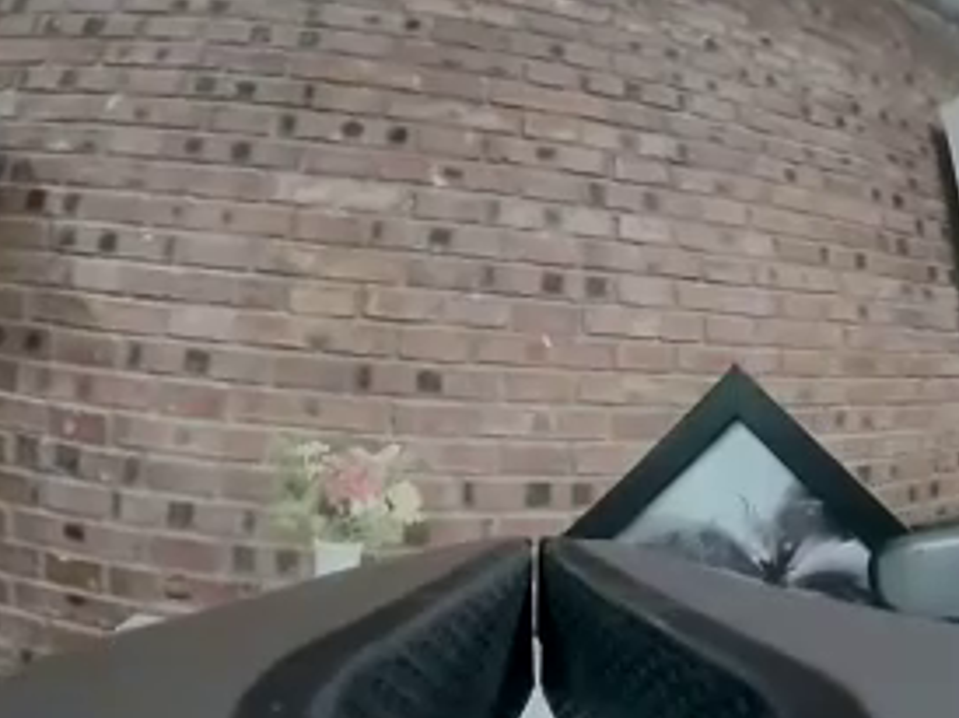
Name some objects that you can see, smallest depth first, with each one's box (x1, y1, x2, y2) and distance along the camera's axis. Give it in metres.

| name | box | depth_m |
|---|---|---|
| black framed picture | [567, 368, 906, 606] | 0.183 |
| pink flower bouquet | [273, 441, 424, 550] | 0.549 |

